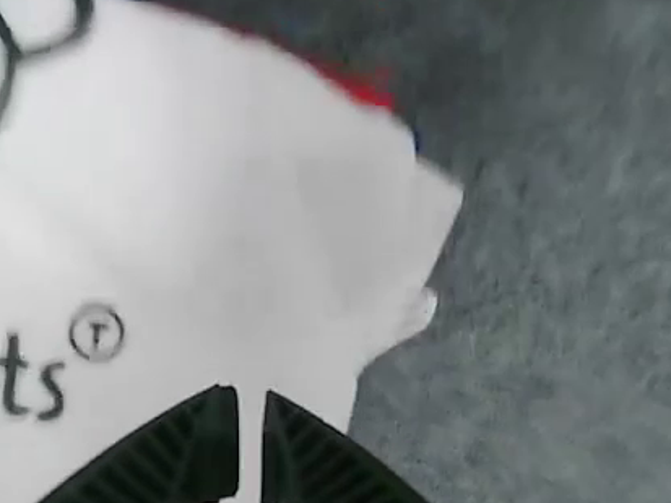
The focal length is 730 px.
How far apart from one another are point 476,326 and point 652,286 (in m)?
0.060

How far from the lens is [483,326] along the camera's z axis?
0.232 metres

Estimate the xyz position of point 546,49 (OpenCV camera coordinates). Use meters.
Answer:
(0.062, -0.060, 0.225)

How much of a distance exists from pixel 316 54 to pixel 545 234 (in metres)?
0.090

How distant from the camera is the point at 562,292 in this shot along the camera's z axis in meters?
0.237

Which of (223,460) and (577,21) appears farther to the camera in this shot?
(577,21)

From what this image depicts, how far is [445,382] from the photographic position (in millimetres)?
232

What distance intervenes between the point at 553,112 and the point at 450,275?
5.7cm

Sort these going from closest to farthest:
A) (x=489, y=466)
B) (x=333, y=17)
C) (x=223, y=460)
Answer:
(x=223, y=460)
(x=333, y=17)
(x=489, y=466)

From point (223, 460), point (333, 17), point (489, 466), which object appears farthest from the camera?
point (489, 466)

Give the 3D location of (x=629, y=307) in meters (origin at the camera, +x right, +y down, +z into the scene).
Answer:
(0.094, 0.018, 0.243)

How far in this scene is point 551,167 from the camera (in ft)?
0.757

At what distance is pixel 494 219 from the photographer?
0.229 meters

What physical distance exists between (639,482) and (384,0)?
179 mm

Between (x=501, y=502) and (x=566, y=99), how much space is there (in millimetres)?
130

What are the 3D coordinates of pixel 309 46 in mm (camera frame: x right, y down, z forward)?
(-7, -58, 209)

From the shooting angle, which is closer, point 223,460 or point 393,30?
point 223,460

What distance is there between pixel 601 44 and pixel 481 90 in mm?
40

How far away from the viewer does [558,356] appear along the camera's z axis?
240mm

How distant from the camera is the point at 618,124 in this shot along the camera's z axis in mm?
234

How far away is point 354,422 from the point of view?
0.227 metres

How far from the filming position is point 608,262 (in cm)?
23.9
